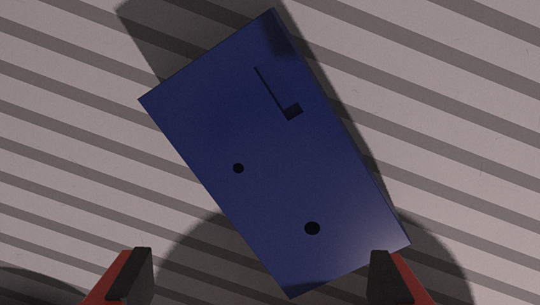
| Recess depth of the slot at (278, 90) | 4 millimeters |
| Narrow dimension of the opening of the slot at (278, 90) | 9 millimeters |
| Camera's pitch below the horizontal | 68° |
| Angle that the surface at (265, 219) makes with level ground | 0° |
